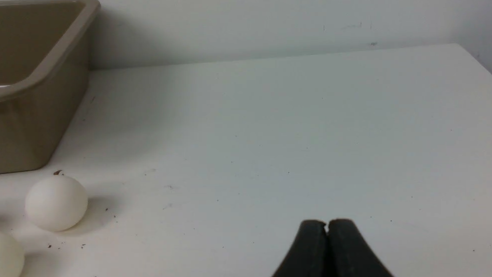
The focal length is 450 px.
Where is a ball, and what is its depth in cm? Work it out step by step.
Location: (56, 196)
Endpoints: (56, 175), (56, 231)
Size in pixels = 231 − 175 = 56 px
Physical size ≈ 3.9 cm
Distance = focal length × physical size / size in pixels = 450 × 3.9 / 56 = 31.3 cm
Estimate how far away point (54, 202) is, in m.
0.313
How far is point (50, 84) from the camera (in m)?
0.373
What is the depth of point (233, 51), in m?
0.574
